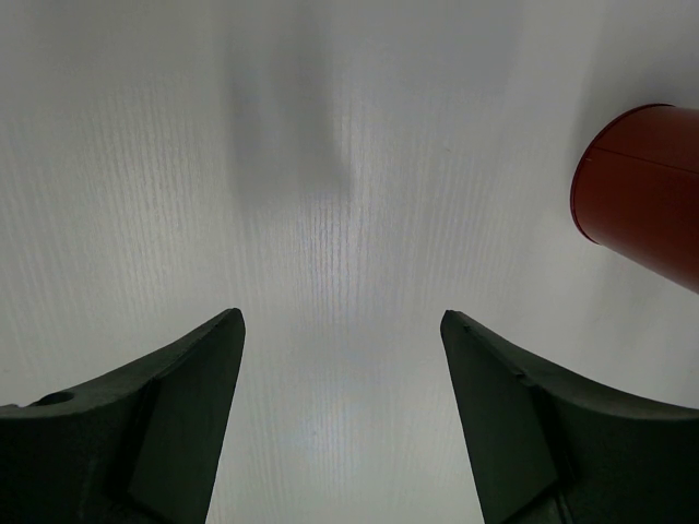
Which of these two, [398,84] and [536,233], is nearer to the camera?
[398,84]

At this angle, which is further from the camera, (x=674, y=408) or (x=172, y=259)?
(x=172, y=259)

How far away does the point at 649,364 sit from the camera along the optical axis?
33.1 cm

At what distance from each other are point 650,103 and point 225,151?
0.23 m

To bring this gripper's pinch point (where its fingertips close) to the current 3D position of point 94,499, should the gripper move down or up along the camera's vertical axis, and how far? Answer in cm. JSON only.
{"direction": "down", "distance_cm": 1.7}

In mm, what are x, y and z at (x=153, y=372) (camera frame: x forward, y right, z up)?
(90, -42, -23)

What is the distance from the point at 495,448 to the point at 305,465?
0.747 feet

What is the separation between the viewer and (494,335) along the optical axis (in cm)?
11.8

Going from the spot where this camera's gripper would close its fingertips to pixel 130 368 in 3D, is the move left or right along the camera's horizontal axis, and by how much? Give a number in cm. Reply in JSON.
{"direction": "left", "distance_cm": 4.7}

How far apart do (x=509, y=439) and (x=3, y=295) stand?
0.23 metres

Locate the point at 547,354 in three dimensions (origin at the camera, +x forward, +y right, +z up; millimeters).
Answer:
(301, 140, -63)

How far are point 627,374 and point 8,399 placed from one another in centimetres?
41.5

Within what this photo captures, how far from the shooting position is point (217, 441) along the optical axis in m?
0.12

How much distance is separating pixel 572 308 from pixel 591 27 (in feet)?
0.56

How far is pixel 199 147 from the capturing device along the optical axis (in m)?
0.20

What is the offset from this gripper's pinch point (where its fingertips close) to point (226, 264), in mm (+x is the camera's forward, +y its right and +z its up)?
(73, -63, 20)

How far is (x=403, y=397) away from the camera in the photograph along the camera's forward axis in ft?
0.95

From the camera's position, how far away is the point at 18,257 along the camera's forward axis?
198 mm

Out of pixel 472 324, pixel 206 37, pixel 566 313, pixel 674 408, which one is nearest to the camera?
pixel 674 408

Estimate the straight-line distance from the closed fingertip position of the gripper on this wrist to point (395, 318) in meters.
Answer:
0.12

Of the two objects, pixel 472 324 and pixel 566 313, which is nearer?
pixel 472 324

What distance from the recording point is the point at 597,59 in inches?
8.55

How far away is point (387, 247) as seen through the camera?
9.37 inches

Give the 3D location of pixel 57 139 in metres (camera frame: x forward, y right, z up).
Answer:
(0.181, -0.126, 0.055)

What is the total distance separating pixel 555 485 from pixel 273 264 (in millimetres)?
178

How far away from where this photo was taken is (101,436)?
0.06 metres

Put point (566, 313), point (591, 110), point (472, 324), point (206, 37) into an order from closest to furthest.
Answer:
point (472, 324)
point (206, 37)
point (591, 110)
point (566, 313)
